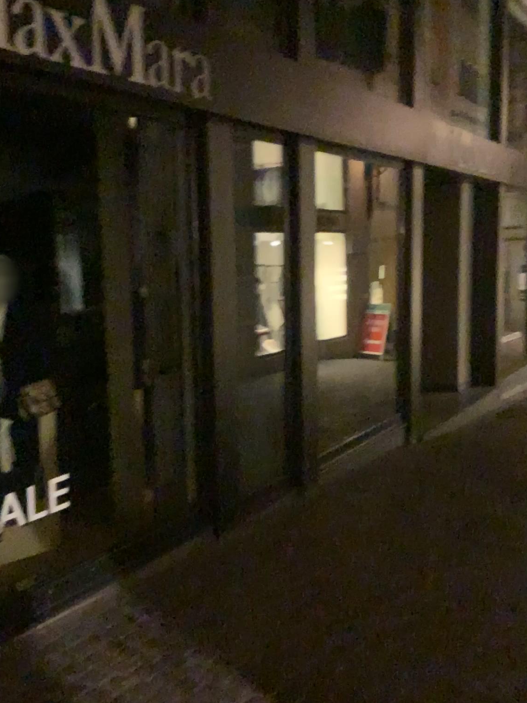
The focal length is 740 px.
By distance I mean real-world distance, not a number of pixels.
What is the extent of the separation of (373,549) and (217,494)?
0.98m

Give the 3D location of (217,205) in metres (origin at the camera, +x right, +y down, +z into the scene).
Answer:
(-0.27, -0.84, 4.27)

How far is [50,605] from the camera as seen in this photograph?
349cm

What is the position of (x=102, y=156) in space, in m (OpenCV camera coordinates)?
(-0.98, -1.19, 4.52)

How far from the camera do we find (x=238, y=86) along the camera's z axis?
168 inches

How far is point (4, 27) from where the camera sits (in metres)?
2.87

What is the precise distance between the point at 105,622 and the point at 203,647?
0.49 metres

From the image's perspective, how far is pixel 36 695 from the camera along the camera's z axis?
283 centimetres

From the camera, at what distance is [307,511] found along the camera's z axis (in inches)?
196

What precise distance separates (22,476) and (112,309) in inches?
45.4

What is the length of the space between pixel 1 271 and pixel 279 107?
1.94 metres

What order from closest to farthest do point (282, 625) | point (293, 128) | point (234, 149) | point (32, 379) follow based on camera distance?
point (282, 625)
point (32, 379)
point (234, 149)
point (293, 128)

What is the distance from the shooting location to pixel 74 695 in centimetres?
284

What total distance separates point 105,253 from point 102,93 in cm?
136

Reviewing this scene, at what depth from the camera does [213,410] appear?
4.42m

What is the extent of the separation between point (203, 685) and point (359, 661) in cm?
65

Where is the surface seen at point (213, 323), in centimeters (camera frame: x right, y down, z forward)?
(-29, -16, 435)

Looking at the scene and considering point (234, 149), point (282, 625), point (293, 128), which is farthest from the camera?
point (293, 128)

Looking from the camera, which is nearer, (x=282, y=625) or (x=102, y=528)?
(x=282, y=625)

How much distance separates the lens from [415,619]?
11.4 ft

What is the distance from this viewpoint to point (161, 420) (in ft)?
15.2

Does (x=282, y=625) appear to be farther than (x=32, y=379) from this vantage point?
No

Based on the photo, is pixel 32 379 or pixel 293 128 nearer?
pixel 32 379
